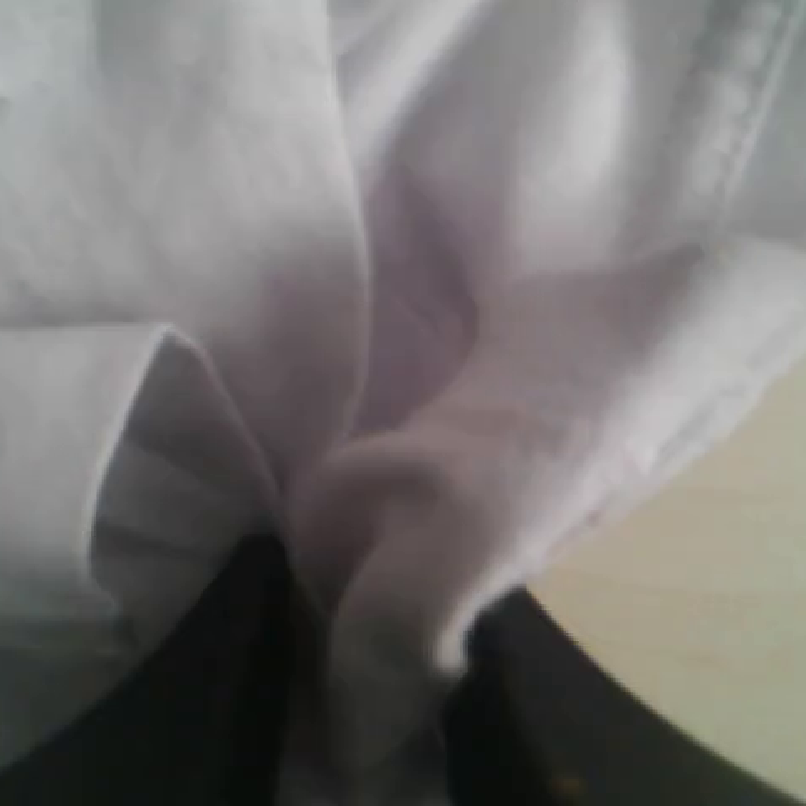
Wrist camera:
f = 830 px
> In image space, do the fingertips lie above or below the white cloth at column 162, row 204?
below
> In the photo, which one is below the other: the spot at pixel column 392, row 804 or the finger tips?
the spot at pixel column 392, row 804
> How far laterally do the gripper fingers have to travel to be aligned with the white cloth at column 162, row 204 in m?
0.025 m to the left
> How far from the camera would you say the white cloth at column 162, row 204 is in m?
0.105 m
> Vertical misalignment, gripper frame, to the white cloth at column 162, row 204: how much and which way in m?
0.055 m up
